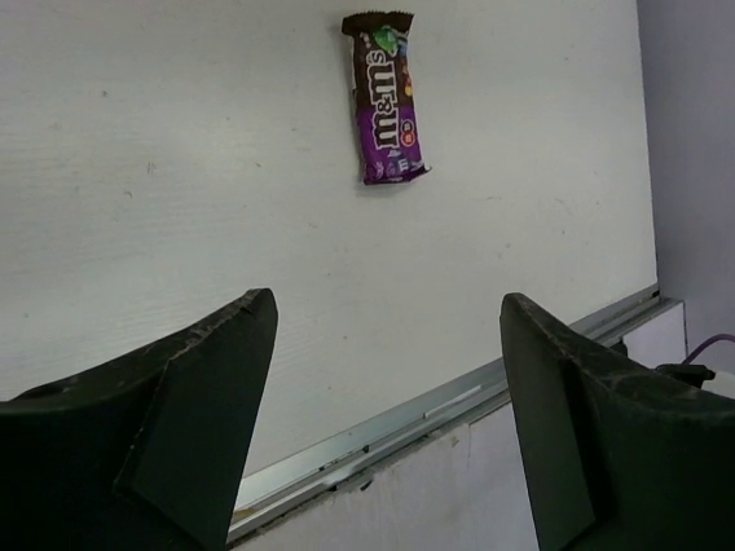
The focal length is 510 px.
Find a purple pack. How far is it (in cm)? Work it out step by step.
Pixel: (384, 95)
Edges: (376, 11), (393, 182)
Size in the image = sqrt((393 - 376)**2 + (182 - 11)**2) = 172 px
Real size ~ 12.6 cm
Distance = focal length * real size / size in the image = 510 * 12.6 / 172 = 37.4 cm
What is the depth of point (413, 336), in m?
0.425
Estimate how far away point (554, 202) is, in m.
0.558
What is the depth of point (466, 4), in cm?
46.5
